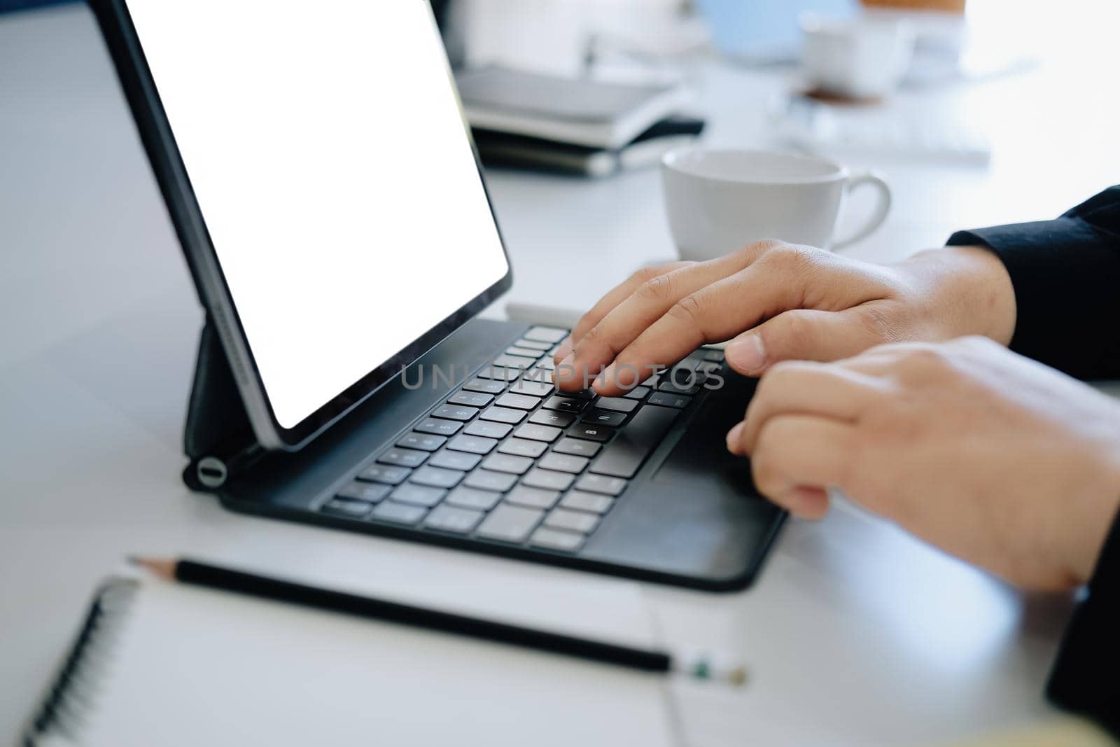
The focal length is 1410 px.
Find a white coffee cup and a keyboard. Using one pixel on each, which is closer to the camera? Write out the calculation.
White coffee cup: pixel (759, 199), depth ≈ 60.9 cm
Keyboard: pixel (520, 451), depth ≈ 47.3 cm
Depths: 47.3 < 60.9
Closer to the camera: keyboard
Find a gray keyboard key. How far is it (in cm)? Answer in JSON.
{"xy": [509, 523], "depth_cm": 43.4}
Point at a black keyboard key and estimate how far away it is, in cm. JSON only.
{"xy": [635, 442], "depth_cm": 48.1}
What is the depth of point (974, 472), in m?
0.406
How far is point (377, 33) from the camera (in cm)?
56.2
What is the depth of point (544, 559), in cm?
42.2
